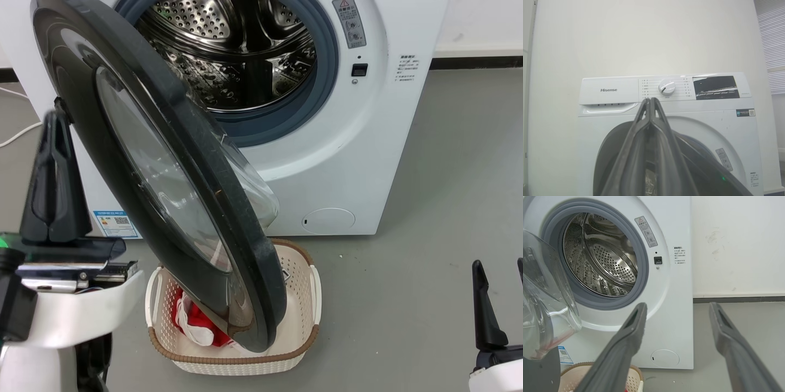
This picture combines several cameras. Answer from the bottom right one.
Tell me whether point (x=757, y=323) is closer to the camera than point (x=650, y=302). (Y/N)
N
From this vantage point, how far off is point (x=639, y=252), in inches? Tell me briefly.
Depth: 18.4 in.
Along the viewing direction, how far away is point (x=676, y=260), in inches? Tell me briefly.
17.1 in, roughly.
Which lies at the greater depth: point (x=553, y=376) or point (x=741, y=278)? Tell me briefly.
Point (x=741, y=278), it's more distant.
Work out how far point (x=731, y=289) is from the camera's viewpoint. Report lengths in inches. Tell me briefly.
About 40.9 in.
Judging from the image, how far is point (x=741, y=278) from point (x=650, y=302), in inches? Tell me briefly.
I'd say 29.7 in.
